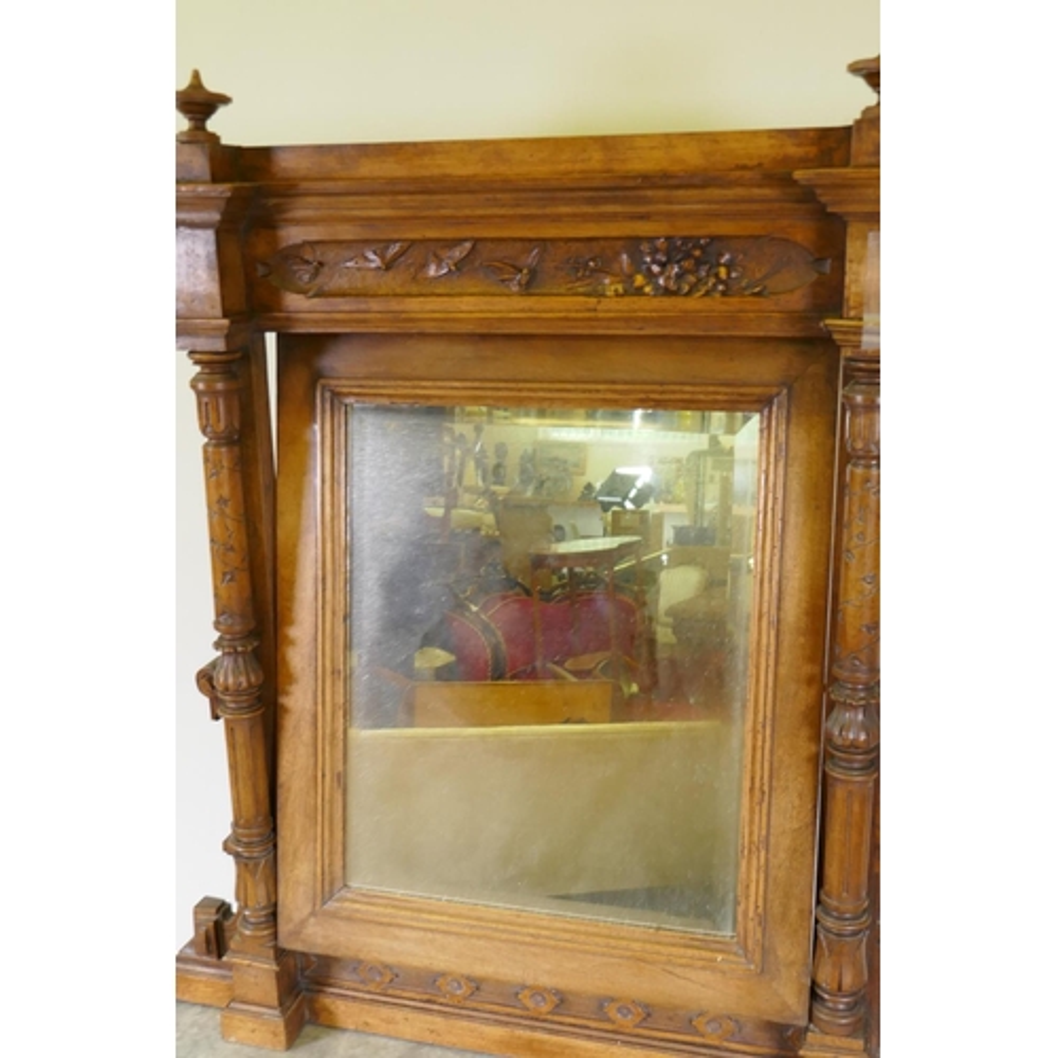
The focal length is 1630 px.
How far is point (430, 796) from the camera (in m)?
1.770
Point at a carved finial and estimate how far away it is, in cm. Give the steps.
Position in the image: (197, 108)
Edges: (193, 140), (197, 70)
Apparent size = sqrt((197 - 193)^2 + (140 - 70)^2) = 70 px
Physical size: about 7.1 cm
Depth = focal length * physical size / apparent size = 1630 * 7.1 / 70 = 165.3 cm
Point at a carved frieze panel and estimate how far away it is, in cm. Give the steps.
Position in the image: (544, 267)
Edges: (257, 267), (828, 267)
Apparent size = 828 - 257 = 571 px
Physical size: about 57.0 cm
Depth = focal length * physical size / apparent size = 1630 * 57.0 / 571 = 162.7 cm
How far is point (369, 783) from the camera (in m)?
1.784
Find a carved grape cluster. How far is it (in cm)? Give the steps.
Position in the image: (684, 267)
Edges: (642, 265), (741, 274)
Apparent size = sqrt((741 - 642)^2 + (274 - 265)^2) = 99 px
Physical size: about 9.7 cm
Depth = focal length * physical size / apparent size = 1630 * 9.7 / 99 = 159.7 cm
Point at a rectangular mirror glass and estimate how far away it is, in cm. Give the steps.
Position in the image: (549, 657)
Edges: (540, 411), (566, 915)
Apparent size = sqrt((566 - 540)^2 + (915 - 411)^2) = 505 px
Physical size: about 53.4 cm
Depth = focal length * physical size / apparent size = 1630 * 53.4 / 505 = 172.4 cm
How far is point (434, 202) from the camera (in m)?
1.616
